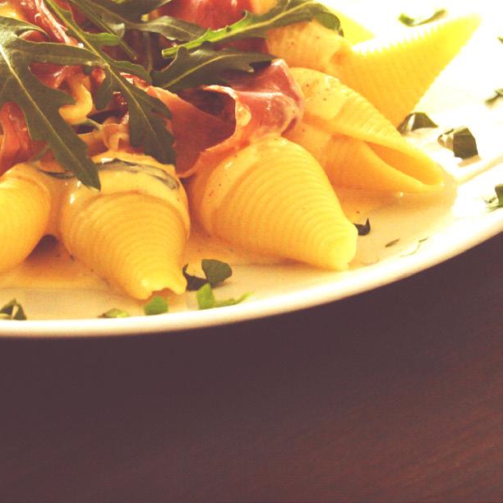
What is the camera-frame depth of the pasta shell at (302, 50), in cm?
67.4
